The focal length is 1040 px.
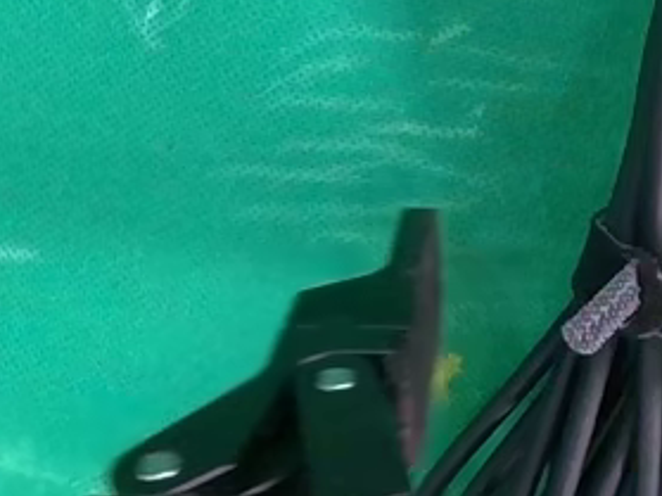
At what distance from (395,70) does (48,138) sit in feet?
0.208

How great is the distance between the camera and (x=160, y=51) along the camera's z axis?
0.183m

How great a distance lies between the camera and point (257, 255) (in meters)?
0.188

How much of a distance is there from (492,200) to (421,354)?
0.046 meters

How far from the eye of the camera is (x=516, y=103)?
0.548 feet

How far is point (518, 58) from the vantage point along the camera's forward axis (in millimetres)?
165

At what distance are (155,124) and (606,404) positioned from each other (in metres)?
0.090

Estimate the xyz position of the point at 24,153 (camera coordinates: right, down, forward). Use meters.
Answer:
(-0.052, -0.017, 0.196)

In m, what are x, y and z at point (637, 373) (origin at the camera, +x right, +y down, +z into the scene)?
(0.046, 0.019, 0.150)

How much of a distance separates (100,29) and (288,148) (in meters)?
0.037

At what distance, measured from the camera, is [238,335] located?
7.62 inches

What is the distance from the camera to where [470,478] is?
0.610 feet

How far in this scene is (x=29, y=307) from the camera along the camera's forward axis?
0.204 m

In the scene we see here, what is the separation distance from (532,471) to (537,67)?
0.065 metres

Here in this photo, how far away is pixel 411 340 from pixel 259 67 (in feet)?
0.222

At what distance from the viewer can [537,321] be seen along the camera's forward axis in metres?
0.176

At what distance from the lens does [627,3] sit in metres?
0.157

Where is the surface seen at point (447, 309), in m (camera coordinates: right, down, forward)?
(0.021, 0.011, 0.180)
